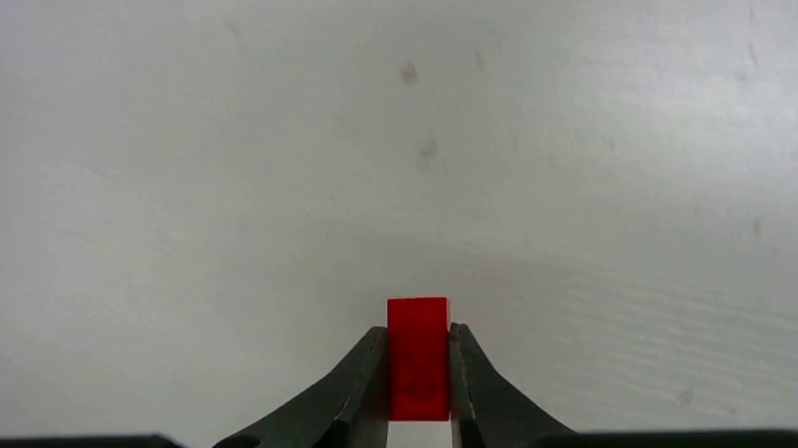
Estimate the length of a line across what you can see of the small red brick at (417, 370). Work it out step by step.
Real size: about 3.1 cm
Opposite edges: (416, 297), (419, 419)
Size in the image = sqrt((419 - 416)^2 + (419 - 297)^2) = 122 px
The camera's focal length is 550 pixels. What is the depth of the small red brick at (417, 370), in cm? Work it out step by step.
Distance = focal length * real size / size in the image = 550 * 3.1 / 122 = 14.0 cm
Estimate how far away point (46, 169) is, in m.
0.227
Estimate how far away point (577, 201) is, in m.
0.182
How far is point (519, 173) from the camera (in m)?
0.185
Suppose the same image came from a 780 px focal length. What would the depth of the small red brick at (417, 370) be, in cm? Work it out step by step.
Distance = focal length * real size / size in the image = 780 * 3.1 / 122 = 19.8 cm
